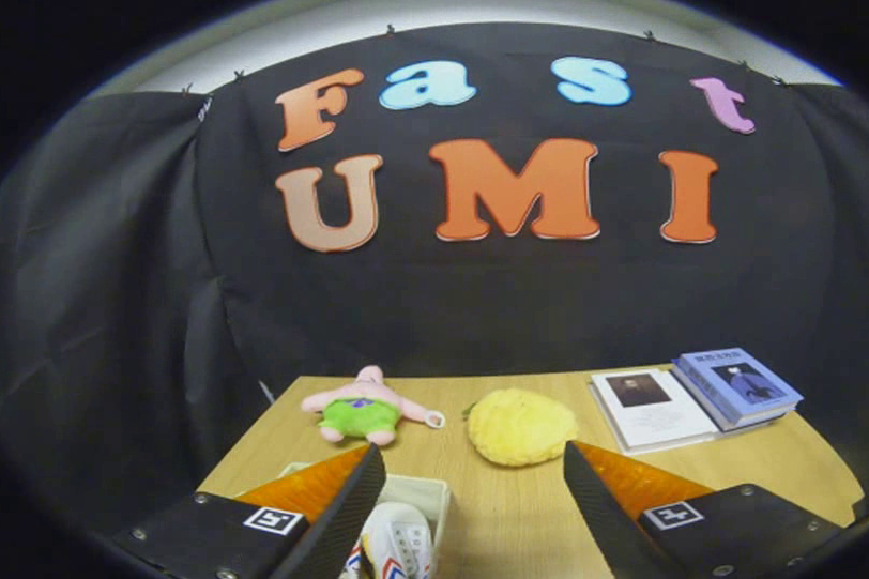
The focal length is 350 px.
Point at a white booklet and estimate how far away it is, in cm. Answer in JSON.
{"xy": [656, 415], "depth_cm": 58.2}
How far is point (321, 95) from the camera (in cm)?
59.4
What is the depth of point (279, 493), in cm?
9.4
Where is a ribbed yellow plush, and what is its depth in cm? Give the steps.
Location: (522, 426)
Edge pixels: (468, 427), (577, 427)
Size in pixels = 577 − 468 = 109 px
Actual size ≈ 16.8 cm
Distance from the camera = focal length × actual size ÷ size in pixels = 350 × 16.8 ÷ 109 = 53.9 cm
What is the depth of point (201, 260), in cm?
78.2
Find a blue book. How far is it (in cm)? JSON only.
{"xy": [746, 397], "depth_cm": 51.7}
